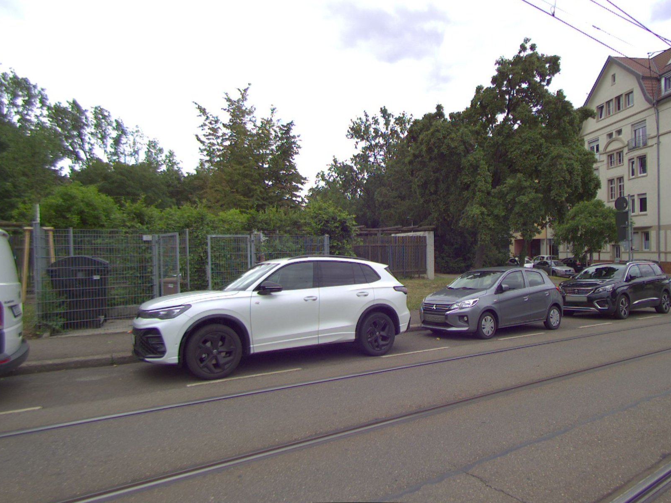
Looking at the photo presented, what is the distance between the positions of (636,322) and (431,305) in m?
5.01

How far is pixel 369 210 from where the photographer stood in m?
67.5

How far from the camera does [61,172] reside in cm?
1205

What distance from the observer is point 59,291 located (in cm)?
848

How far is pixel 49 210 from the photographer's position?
1292 centimetres

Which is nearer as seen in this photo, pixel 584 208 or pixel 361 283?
pixel 361 283

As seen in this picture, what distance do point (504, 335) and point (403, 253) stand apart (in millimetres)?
12656

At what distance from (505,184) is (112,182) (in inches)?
2440

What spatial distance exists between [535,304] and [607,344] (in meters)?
2.56

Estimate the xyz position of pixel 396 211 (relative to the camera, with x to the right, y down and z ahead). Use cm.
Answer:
(462, -287, 3060)

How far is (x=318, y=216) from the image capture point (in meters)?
11.9

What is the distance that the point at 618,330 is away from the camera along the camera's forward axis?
26.1 feet

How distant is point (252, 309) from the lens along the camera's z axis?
19.3 feet

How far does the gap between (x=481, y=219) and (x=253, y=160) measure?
605 inches

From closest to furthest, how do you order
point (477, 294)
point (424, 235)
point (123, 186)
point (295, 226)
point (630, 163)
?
point (477, 294)
point (295, 226)
point (424, 235)
point (630, 163)
point (123, 186)

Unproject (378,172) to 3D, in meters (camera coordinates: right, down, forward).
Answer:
(6.47, -11.37, 61.58)

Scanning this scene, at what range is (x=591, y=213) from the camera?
22.6 metres

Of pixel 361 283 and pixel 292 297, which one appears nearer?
pixel 292 297

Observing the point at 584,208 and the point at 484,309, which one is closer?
the point at 484,309

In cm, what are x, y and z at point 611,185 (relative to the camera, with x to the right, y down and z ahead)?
(2746, -635, 3938)

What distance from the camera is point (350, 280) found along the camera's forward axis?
267 inches

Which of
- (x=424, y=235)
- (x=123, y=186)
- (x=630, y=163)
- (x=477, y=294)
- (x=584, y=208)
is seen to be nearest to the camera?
(x=477, y=294)

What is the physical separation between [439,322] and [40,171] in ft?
36.4
